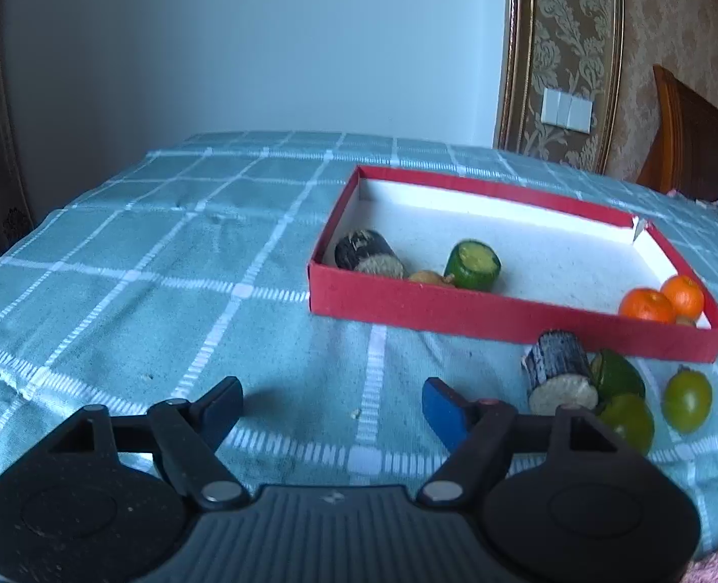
- Say the depth of the shallow red cardboard tray near column 496, row 315.
- 7.4 inches
- What depth does the camera see pixel column 243, row 61 at?
- 26.6 inches
- Between the green cut cylinder near column 473, row 265 and pixel column 68, row 383, which is nearer the lens?
- pixel column 68, row 383
- Is the gap between the camera and pixel column 142, row 154 smaller than 60 inches?
- yep
- which is nearer, pixel column 178, row 340 or pixel column 199, row 66
- pixel column 178, row 340
- Now determine: pixel column 562, row 398 or pixel column 313, row 119, which is farther from the camera?
- pixel column 313, row 119
- how far is the shallow red cardboard tray near column 496, row 315 from pixel column 243, row 61 in real life
- 30.4 inches
